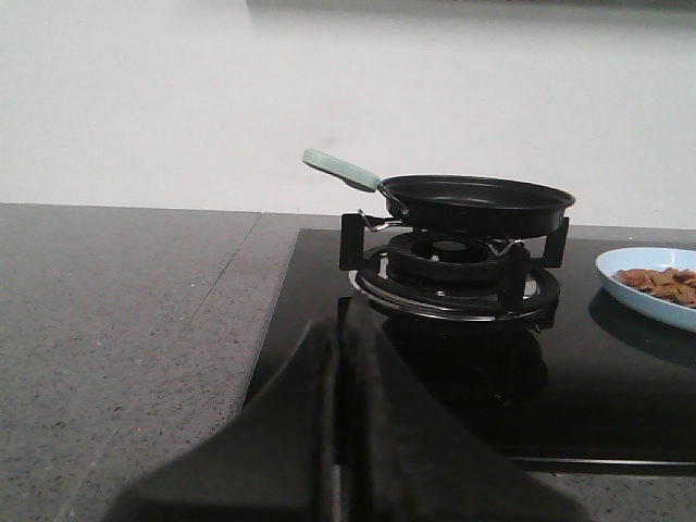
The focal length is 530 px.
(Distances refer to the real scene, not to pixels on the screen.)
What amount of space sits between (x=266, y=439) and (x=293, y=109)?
0.677 meters

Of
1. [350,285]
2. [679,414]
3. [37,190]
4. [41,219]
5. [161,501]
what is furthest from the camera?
[37,190]

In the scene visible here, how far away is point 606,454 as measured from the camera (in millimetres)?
265

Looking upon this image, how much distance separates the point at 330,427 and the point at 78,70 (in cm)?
74.5

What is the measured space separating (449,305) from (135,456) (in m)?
0.237

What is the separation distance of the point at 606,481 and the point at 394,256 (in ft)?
0.799

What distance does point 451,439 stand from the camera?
0.233 feet

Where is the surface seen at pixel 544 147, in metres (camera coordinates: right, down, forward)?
(0.267, -0.122, 0.731)

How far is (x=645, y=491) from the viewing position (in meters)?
0.245

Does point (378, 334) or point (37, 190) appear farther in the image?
point (37, 190)

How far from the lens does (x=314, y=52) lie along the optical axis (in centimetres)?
69.3

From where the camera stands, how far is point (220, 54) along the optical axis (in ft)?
2.273

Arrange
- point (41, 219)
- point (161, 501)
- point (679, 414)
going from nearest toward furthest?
point (161, 501)
point (679, 414)
point (41, 219)

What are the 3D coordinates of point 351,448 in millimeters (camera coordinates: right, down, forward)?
(1, 36, 92)

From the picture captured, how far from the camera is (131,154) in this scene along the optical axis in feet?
2.392

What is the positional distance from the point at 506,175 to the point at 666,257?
245mm

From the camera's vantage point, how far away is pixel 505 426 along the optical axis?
0.929ft

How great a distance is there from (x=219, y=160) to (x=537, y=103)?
1.431 ft

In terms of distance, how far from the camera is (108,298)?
43.9cm

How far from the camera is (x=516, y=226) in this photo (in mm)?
402

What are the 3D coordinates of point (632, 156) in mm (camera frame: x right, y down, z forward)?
(388, -111, 736)

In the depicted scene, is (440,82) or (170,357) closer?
(170,357)

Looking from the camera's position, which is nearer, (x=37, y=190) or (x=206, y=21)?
(x=206, y=21)
